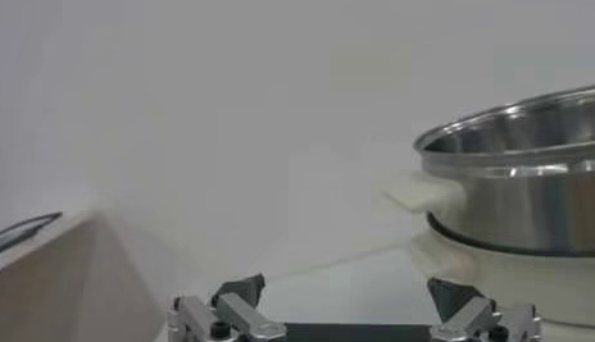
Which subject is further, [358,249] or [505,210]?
[358,249]

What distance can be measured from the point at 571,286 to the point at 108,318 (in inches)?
29.65

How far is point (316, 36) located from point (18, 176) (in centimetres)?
54.6

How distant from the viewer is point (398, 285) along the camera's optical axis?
600 millimetres

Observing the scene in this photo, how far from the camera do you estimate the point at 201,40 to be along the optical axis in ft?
2.27

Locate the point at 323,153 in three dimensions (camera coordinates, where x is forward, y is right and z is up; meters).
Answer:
(0.713, 0.046, 0.030)

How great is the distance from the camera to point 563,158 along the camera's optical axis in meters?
0.26

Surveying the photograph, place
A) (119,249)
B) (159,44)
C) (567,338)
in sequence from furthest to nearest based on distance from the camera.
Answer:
(119,249) → (159,44) → (567,338)

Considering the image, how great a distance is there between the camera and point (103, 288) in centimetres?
76.9

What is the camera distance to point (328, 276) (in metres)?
0.70

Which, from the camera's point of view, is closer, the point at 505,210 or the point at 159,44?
the point at 505,210

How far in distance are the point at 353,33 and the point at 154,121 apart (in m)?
0.35

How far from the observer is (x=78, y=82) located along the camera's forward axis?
70.9 cm

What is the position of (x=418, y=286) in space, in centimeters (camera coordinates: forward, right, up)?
(58.0, 17.2, -16.3)

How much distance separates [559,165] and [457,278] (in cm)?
13.0

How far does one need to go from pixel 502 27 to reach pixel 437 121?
181 mm

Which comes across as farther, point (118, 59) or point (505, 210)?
point (118, 59)

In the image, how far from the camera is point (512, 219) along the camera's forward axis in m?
0.29

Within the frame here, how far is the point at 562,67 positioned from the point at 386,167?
334 mm

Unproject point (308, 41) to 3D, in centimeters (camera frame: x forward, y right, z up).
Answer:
(68.4, 1.9, 20.8)

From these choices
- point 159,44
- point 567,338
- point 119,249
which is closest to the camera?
point 567,338

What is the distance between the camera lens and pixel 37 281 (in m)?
0.77

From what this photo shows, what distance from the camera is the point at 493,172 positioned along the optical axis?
0.969 feet
